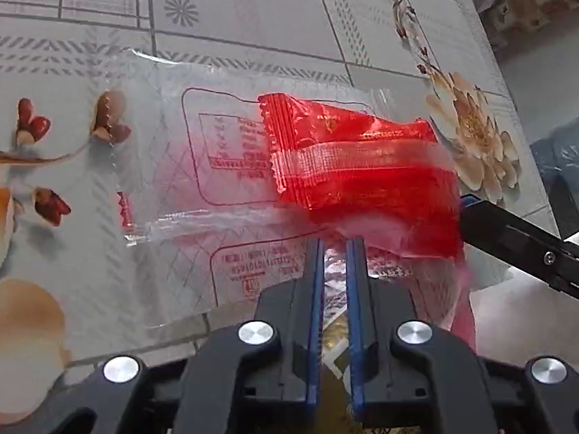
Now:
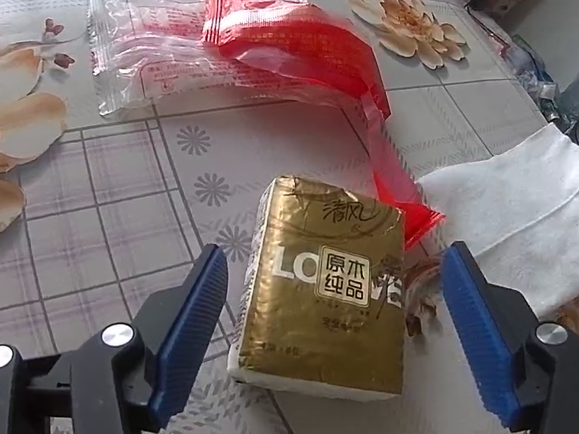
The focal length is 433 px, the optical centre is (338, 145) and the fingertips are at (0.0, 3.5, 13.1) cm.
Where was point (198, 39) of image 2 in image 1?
[273, 189]
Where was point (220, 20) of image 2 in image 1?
[299, 153]
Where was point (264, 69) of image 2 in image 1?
[371, 245]
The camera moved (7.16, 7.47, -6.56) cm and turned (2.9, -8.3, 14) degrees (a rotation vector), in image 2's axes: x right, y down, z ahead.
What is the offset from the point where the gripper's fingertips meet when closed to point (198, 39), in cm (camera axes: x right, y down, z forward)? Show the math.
Match in image 1: (273, 189)
Lens distortion: small
Corrected for the turn = (273, 189) rotated by (-2.9, 8.3, -14) degrees = (351, 217)
Shift in y = 217 - 39 = 178 px
Pixels from centre = 217 - 145 = 72 px
Depth = (focal length × move down - pixels from centre × move ahead) / shift = (433 × 7.47 - 72 × (-6.56)) / 178 = (3234.51 - (-472.32)) / 178 = 3706.83 / 178 = 20.8 cm
Right of the camera ≈ -7.1 cm
Down from the camera ≈ -5.4 cm
Offset = (right, down, depth) - fingertips = (-7.1, -5.4, 20.8) - (0.0, 3.5, 13.1) = (-7.1, -8.9, 7.7) cm
If I closed now, would that point be between the fingertips? no
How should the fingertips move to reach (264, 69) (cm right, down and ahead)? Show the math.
Match in image 1: (371, 245)
Lens distortion: small
Corrected for the turn = (371, 245) rotated by (-2.9, 8.3, -14) degrees = (463, 252)
Shift in x = 463 - 264 = 199 px
Pixels from centre = 463 - 338 = 125 px
Depth = (focal length × move right - pixels from centre × move ahead) / shift = (433 × 7.16 - 125 × (-6.56)) / 199 = (3100.28 - (-820)) / 199 = 3920.28 / 199 = 19.7 cm
Right of the camera = (x - centre x) × depth / focal length = (264 - 338) × 19.7 / 433 = -3.4 cm
Down from the camera = (y - centre y) × depth / focal length = (69 - 145) × 19.7 / 433 = -3.5 cm
Offset = (right, down, depth) - fingertips = (-3.4, -3.5, 19.7) - (0.0, 3.5, 13.1) = (-3.4, -7.0, 6.6) cm
If I closed now, would that point be between the fingertips? no
